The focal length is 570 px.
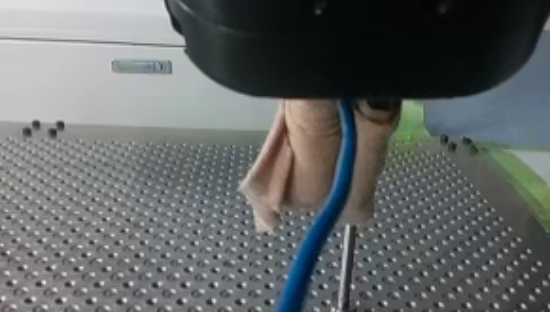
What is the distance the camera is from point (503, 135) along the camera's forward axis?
820 mm

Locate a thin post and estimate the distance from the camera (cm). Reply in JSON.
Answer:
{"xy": [346, 271], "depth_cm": 37.6}

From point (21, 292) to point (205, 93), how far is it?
79.6 cm

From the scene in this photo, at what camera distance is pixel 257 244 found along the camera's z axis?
47.5cm

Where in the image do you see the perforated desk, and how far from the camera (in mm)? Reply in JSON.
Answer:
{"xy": [80, 239], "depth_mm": 476}

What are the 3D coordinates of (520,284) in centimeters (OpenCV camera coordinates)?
(18.7, 9.8, 43.2)

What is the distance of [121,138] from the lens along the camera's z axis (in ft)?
2.331

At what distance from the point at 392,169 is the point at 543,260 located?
0.215 meters

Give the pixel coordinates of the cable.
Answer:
(312, 242)

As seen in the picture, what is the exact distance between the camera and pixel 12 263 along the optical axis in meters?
0.439

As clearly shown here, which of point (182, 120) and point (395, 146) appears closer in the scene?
point (395, 146)

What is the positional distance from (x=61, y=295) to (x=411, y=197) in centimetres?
33.7

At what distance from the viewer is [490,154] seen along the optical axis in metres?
0.713

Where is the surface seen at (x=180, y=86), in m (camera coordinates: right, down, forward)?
(-0.190, -0.141, 1.165)

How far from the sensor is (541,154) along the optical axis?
2.418 ft

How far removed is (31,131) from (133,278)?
37.5cm

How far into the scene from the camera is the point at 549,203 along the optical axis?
0.576 metres

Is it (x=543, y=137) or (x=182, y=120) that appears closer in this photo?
(x=543, y=137)

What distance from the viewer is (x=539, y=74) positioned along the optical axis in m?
1.008

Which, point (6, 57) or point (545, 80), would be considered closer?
point (545, 80)
